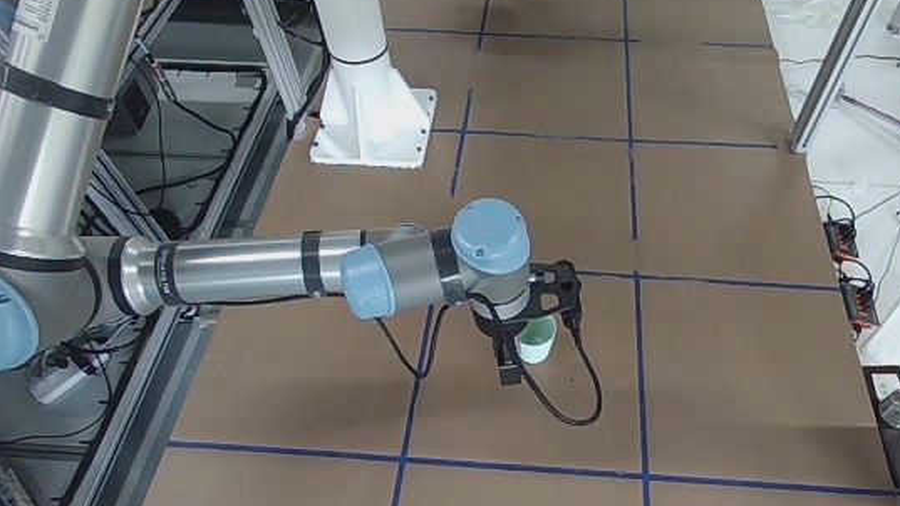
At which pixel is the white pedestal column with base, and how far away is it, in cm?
(372, 116), 138.3 cm
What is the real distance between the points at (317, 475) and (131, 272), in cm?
46.0
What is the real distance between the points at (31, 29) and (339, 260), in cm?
34.4
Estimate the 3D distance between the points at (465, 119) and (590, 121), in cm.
30.7
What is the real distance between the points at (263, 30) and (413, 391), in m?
0.798
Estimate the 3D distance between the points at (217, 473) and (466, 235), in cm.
69.5
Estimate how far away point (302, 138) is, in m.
1.456
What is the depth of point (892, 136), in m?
1.633
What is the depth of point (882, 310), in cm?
131.7
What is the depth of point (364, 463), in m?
1.021
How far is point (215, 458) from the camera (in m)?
1.025
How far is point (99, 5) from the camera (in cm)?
54.0
